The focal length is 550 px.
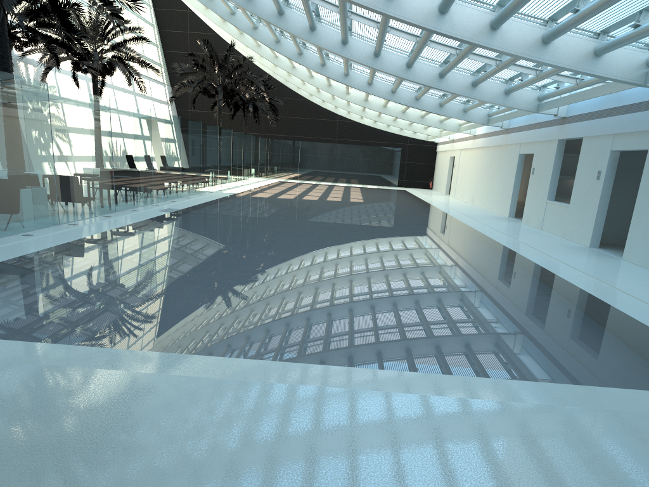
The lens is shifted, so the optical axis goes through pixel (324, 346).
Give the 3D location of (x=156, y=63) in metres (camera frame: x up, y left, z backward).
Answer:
(18.66, 11.07, -36.51)

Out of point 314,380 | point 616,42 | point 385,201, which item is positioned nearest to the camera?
point 314,380

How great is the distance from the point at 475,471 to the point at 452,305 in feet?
14.0

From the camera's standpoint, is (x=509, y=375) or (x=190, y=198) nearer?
(x=509, y=375)

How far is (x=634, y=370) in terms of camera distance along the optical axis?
17.0 ft

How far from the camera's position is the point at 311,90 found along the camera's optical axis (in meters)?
32.5

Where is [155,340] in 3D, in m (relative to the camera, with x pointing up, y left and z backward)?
(0.06, 1.56, -5.11)

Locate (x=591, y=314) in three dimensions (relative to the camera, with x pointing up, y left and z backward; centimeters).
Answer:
(42, -349, -722)

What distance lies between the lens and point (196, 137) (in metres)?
20.6

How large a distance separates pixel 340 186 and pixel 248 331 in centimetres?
3215

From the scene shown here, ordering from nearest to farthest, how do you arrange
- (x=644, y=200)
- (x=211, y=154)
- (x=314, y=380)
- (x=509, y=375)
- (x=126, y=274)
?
(x=314, y=380), (x=509, y=375), (x=126, y=274), (x=644, y=200), (x=211, y=154)

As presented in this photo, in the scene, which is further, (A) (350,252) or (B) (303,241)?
(B) (303,241)

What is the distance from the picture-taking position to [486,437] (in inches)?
142

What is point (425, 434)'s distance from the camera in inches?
141

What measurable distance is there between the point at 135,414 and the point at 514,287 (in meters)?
6.60

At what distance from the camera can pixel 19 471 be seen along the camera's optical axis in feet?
9.46

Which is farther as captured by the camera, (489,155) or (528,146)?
(489,155)

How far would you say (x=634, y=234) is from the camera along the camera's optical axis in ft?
37.8

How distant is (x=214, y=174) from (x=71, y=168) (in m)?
12.8

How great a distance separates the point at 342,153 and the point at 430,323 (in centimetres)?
3484

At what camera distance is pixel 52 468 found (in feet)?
9.60

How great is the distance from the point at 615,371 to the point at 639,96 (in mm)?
9465

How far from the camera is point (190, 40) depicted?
37.9 m
